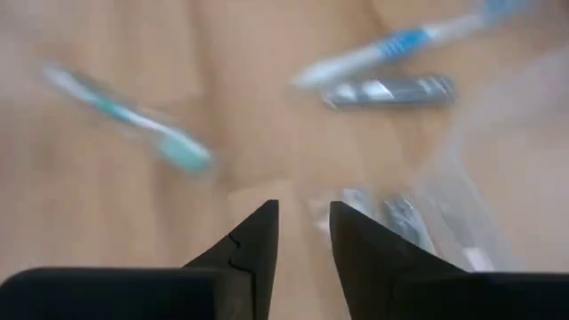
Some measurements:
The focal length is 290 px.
If I drew a straight line from the teal toothbrush at (184,153) to the spot at pixel (374,36), how long would it be?
Approximately 6.3 in.
What's the depth to the teal toothbrush at (184,153)?
Approximately 8.0 in.
What depth would a depth sensor at the camera report for the spot at pixel (445,156)?
Approximately 7.1 in.
Tell me how far into the scene the blue toothbrush at (391,49) sits, measured from the camera.
Approximately 7.6 in.
